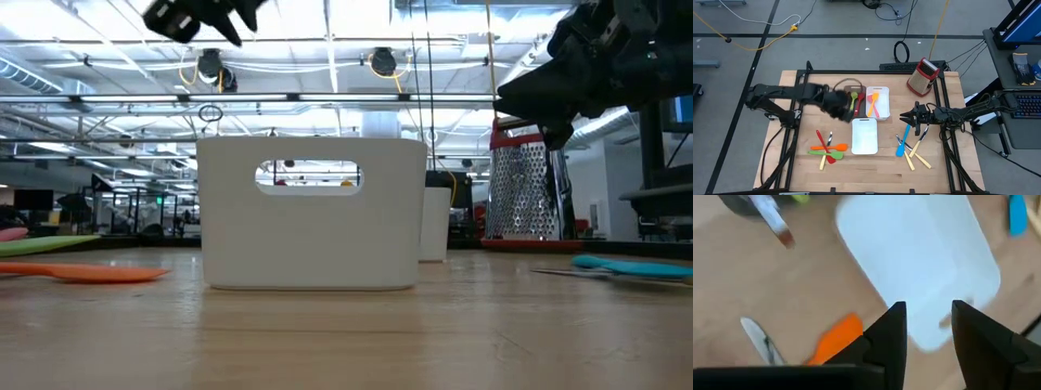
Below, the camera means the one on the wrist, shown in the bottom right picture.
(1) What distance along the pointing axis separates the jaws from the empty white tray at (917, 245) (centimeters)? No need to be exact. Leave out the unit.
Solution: 25
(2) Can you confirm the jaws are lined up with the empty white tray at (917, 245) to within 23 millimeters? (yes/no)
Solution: no
